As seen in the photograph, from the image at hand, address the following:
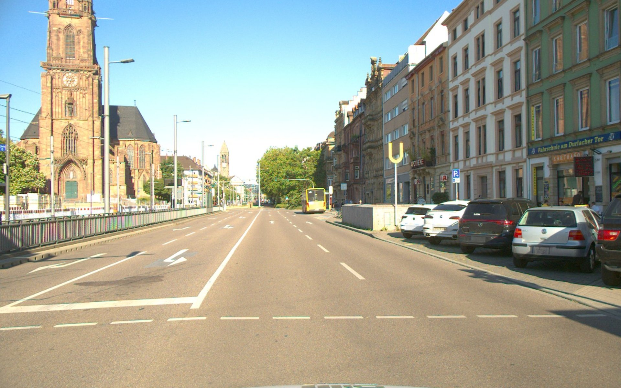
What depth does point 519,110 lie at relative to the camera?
3462 cm

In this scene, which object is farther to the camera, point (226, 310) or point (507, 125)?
point (507, 125)

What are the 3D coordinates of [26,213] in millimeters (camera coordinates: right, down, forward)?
(-26507, 1963, 47801)

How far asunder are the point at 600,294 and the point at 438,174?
139 ft

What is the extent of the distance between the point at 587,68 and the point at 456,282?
22113 millimetres

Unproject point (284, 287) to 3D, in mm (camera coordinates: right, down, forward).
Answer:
(-553, 1651, 9340)

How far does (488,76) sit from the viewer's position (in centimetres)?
3900

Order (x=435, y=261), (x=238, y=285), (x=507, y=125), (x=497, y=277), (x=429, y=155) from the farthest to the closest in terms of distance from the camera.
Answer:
(x=429, y=155) → (x=507, y=125) → (x=435, y=261) → (x=497, y=277) → (x=238, y=285)

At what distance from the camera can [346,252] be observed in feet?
53.7

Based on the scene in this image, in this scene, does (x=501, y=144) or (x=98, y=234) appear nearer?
(x=98, y=234)

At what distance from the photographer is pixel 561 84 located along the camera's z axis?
96.8ft

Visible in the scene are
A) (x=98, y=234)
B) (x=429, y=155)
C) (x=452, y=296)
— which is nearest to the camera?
(x=452, y=296)

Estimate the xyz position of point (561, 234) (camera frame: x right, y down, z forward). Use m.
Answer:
(5.49, 0.92, 11.63)

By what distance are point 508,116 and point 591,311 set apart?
31.1m

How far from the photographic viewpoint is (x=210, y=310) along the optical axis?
24.2 feet

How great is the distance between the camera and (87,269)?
13012 millimetres

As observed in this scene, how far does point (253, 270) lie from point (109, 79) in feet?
61.3

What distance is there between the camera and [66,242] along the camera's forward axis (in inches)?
803

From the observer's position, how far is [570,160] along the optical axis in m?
28.7

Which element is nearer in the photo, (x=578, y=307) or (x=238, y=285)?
(x=578, y=307)

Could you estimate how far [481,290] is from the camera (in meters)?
9.40

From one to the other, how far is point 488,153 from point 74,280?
33.5 meters

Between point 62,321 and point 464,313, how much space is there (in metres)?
5.49
